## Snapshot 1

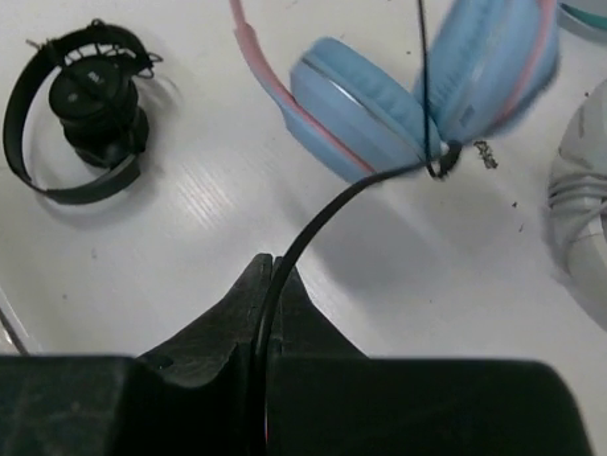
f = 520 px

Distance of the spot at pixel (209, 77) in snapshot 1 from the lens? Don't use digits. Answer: nineteen inches
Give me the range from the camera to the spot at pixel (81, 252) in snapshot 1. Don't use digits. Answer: seventeen inches
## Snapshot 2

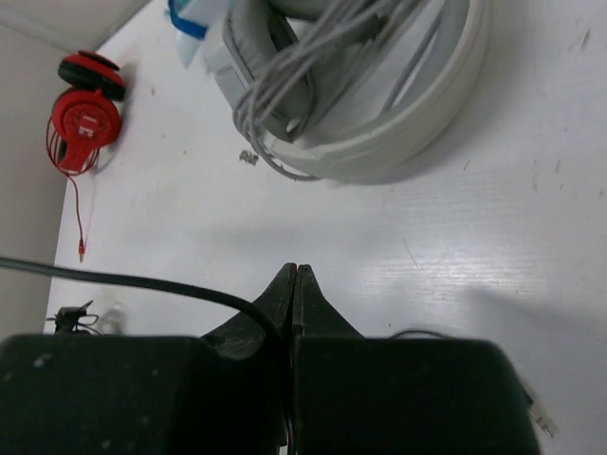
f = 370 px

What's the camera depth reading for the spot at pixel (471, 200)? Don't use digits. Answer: eight inches
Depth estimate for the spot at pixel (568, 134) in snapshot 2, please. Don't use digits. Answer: seven inches
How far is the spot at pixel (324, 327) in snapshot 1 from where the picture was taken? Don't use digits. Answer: four inches
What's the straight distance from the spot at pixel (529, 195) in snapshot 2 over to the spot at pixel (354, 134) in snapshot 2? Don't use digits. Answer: four inches
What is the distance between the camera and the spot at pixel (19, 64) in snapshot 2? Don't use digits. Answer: twenty-nine inches
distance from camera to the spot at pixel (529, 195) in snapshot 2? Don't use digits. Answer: eight inches
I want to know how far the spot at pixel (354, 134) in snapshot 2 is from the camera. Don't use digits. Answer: eight inches
